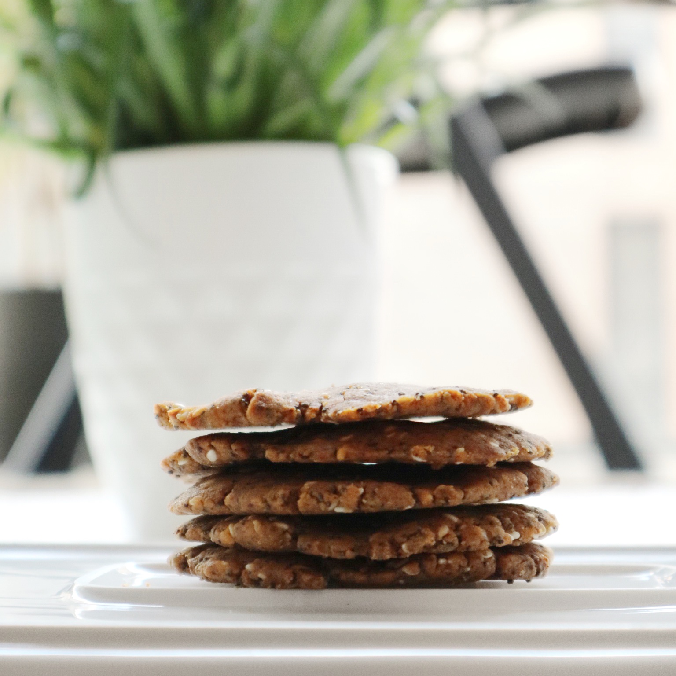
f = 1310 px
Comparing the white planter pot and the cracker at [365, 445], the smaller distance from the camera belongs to the cracker.
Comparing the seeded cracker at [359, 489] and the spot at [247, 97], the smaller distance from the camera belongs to the seeded cracker at [359, 489].
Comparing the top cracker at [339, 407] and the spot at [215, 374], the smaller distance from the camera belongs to the top cracker at [339, 407].
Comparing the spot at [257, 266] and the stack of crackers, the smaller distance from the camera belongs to the stack of crackers.
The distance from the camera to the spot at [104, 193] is sixteen inches.
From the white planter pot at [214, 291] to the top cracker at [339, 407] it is seven inches.
